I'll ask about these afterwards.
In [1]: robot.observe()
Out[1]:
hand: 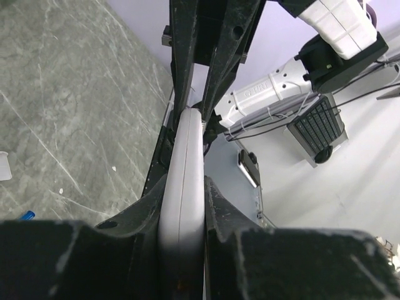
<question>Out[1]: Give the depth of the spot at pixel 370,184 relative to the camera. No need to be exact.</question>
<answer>The camera is 111 centimeters from the spot at pixel 370,184.</answer>
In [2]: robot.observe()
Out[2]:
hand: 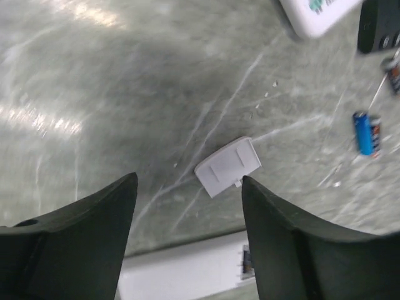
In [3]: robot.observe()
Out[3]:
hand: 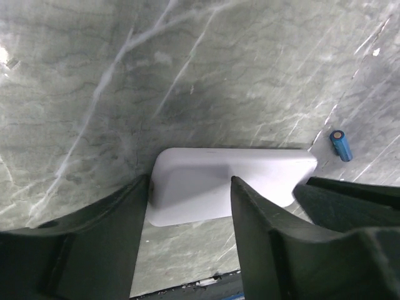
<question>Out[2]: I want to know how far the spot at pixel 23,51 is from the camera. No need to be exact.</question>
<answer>13 centimeters from the camera.</answer>
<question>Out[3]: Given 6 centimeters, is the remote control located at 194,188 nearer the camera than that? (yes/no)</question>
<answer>no</answer>
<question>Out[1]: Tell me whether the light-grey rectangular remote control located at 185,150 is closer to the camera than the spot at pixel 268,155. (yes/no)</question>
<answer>yes</answer>
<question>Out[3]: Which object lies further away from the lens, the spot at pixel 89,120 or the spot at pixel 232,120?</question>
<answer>The farther one is the spot at pixel 232,120.</answer>
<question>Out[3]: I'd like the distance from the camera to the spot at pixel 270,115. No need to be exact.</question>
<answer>17 centimeters or so.</answer>
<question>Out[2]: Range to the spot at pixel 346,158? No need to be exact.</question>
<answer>Close to 23 centimeters.</answer>
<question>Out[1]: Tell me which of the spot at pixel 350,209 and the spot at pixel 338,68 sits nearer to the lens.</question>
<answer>It looks like the spot at pixel 338,68 is nearer.</answer>
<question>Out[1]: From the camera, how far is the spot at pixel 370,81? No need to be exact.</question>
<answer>Depth: 73 centimeters.</answer>
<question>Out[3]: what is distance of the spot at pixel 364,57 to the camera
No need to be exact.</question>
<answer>Estimated at 17 centimeters.</answer>
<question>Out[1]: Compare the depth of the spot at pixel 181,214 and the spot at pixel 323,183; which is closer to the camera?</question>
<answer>I'd say the spot at pixel 181,214.</answer>
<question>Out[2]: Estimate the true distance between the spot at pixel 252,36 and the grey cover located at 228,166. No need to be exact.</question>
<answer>roughly 9 centimeters</answer>
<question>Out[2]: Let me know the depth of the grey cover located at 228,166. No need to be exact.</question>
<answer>Estimated at 19 centimeters.</answer>
